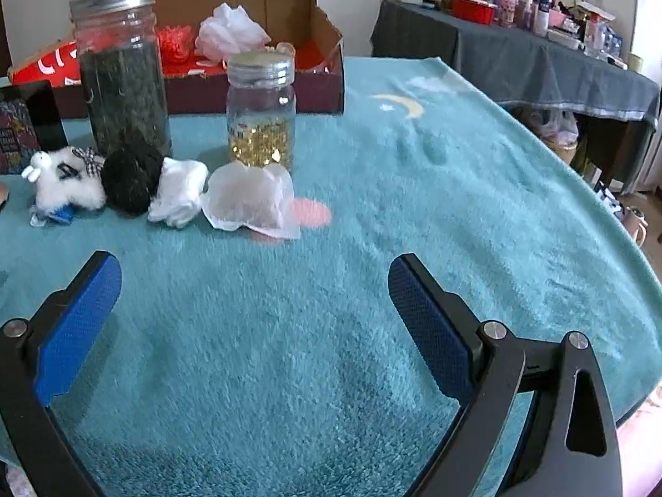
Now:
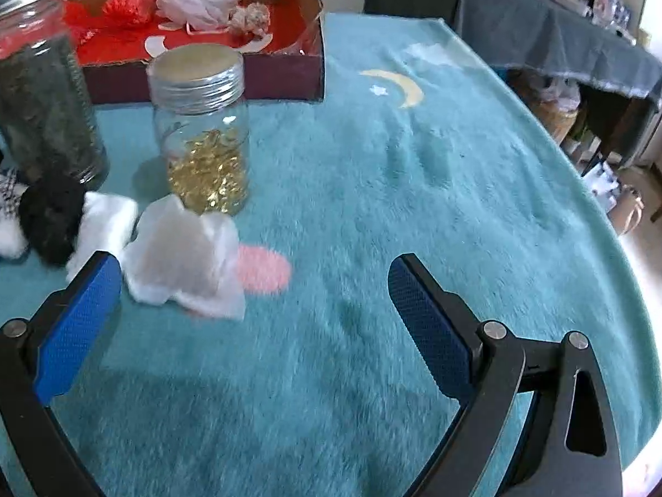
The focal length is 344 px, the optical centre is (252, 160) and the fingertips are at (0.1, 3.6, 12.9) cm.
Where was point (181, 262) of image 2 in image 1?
[247, 201]
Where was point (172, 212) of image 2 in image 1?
[238, 169]
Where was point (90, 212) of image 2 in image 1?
[169, 171]
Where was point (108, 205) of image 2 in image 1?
[185, 166]
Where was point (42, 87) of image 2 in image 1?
[135, 73]
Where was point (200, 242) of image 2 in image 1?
[264, 185]
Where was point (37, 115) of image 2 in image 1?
[128, 94]
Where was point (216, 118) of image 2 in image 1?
[274, 97]
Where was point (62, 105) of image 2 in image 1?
[149, 90]
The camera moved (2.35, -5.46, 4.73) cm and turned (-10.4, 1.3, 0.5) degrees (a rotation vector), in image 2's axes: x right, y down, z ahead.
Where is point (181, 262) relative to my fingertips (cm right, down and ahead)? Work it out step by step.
Same point in image 1: (247, 201)
Lens distortion: small
With the camera's turn undone = (247, 201) rotated by (10.4, -1.3, -0.5) degrees = (239, 138)
Disparity in y = 138 - 262 = -124 px
Pixels from centre = 138 - 160 = -22 px
Depth = (focal length · move down - pixels from centre · move ahead) / disparity = (344 · (-5.46) - (-22) · 4.73) / (-124) = (-1878.24 - (-104.06)) / (-124) = -1774.18 / (-124) = 14.3 cm
Right of the camera ≈ -3.1 cm
Down from the camera ≈ 4.5 cm
From the fingertips = (right, down, depth) - fingertips = (-3.1, 4.5, 14.3) - (0.1, 3.6, 12.9) = (-3.2, 0.9, 1.4) cm
Between the fingers? maybe
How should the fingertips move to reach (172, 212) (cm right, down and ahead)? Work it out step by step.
Same point in image 1: (238, 169)
Lens distortion: small
With the camera's turn undone = (238, 169) rotated by (10.4, -1.3, -0.5) degrees = (230, 106)
Disparity in y = 106 - 212 = -106 px
Pixels from centre = 106 - 160 = -54 px
Depth = (focal length · move down - pixels from centre · move ahead) / disparity = (344 · (-5.46) - (-54) · 4.73) / (-106) = (-1878.24 - (-255.42)) / (-106) = -1622.82 / (-106) = 15.3 cm
Right of the camera = (x - centre x) · depth / focal length = (172 - 252) · 15.3 / 344 = -3.6 cm
Down from the camera = (y - centre y) · depth / focal length = (212 - 160) · 15.3 / 344 = 2.3 cm
From the fingertips = (right, down, depth) - fingertips = (-3.6, 2.3, 15.3) - (0.1, 3.6, 12.9) = (-3.7, -1.3, 2.4) cm
Between the fingers? no
